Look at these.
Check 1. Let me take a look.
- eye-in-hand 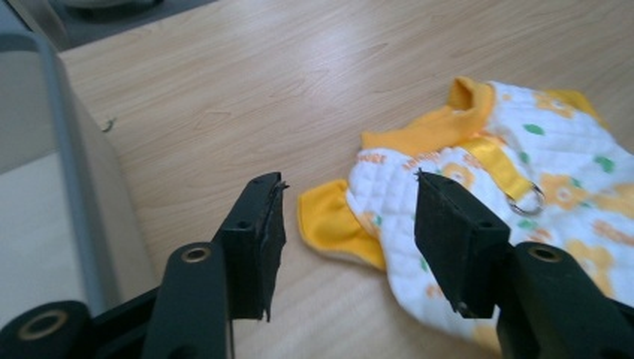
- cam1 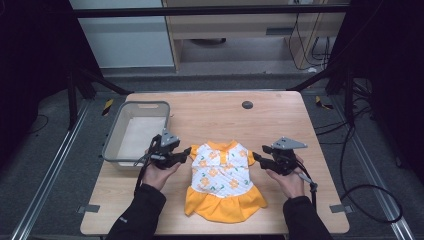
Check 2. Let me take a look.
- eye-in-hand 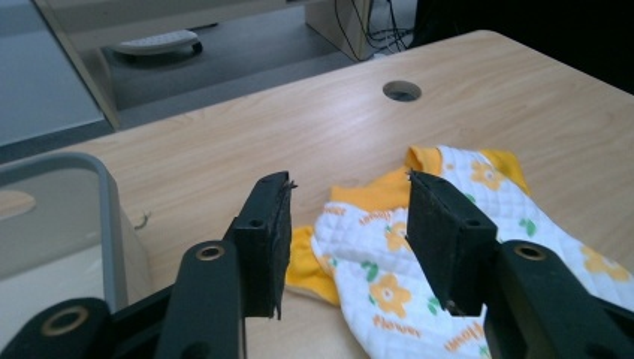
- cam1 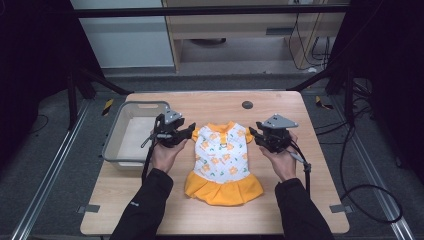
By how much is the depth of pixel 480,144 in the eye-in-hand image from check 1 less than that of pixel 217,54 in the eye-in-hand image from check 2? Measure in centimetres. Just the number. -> 138.8
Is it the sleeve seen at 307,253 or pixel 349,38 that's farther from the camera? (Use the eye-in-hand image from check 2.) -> pixel 349,38
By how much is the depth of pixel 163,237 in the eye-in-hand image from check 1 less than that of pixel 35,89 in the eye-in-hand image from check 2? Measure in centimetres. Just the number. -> 81.2
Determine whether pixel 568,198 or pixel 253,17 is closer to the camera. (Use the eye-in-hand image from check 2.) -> pixel 568,198
